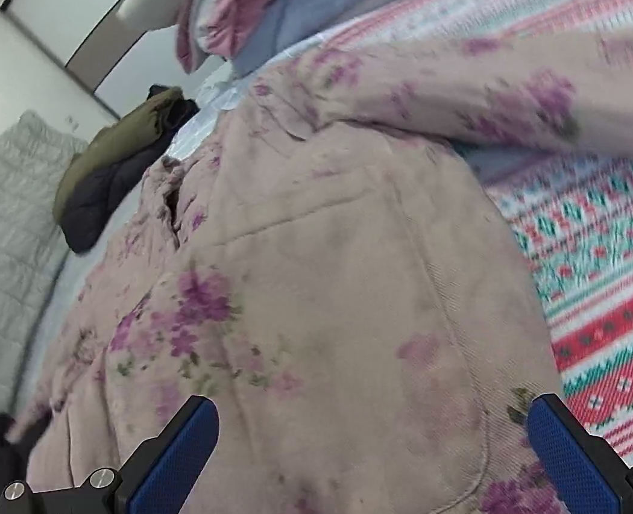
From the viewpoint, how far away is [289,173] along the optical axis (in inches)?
8.69

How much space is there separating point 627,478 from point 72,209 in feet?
4.262

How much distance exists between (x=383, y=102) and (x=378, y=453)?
206mm

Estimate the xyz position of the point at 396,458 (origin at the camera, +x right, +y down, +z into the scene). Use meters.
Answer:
(0.027, 0.073, 0.119)

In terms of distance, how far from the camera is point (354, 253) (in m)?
0.174

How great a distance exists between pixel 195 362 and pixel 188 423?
0.064 metres

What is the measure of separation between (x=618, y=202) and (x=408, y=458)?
173 millimetres

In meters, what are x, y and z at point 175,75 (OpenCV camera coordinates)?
(-0.976, -1.212, 2.159)

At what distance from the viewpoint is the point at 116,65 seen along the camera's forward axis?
2.033 m

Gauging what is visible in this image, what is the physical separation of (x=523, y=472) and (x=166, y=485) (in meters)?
0.112

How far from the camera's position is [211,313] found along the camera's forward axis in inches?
6.65

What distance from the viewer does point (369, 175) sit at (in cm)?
20.1

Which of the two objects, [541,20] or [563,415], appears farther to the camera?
[541,20]

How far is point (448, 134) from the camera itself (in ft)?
0.715

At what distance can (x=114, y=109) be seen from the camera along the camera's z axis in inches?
88.34

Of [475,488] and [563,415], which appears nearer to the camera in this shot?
[563,415]

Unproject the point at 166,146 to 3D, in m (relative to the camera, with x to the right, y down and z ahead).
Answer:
(-0.432, -0.314, 0.968)

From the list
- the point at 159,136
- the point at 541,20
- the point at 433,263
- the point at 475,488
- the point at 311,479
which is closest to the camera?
the point at 475,488

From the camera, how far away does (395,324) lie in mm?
146

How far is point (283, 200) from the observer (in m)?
0.206

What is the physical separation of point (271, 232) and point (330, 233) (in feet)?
0.104

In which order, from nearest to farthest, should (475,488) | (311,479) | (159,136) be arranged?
1. (475,488)
2. (311,479)
3. (159,136)
